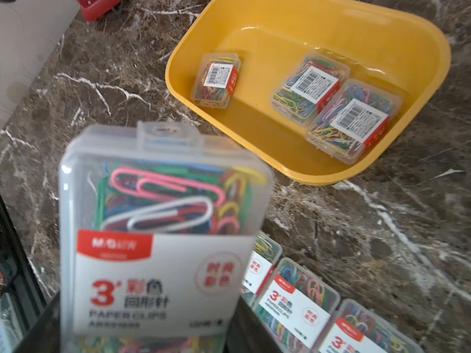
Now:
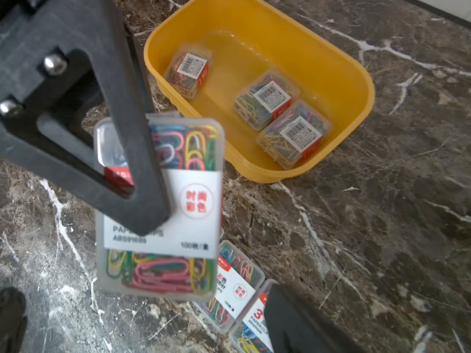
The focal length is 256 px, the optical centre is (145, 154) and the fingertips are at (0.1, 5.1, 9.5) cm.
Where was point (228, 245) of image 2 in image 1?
[290, 263]
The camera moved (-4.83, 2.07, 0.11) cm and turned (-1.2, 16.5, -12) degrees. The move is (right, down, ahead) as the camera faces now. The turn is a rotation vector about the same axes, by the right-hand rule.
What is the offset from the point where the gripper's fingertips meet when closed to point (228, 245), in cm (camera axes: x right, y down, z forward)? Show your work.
Match in image 1: (290, 263)
Lens distortion: small
Without the rotation = (290, 263) rotated by (1.2, -16.5, 12) degrees = (182, 264)
Shift in x = 182 - 228 = -46 px
Pixels from centre = 182 - 145 = 37 px
Depth = (focal length * move right - pixels from centre * move ahead) / shift = (256 * (-4.83) - 37 * 0.11) / (-46) = (-1236.48 - 4.07) / (-46) = -1240.55 / (-46) = 27.0 cm
Right of the camera ≈ 8.8 cm
Down from the camera ≈ 9.0 cm
From the fingertips = (right, down, depth) - fingertips = (8.8, 9.0, 27.0) - (0.1, 5.1, 9.5) = (8.7, 3.9, 17.5) cm
Between the fingers? no
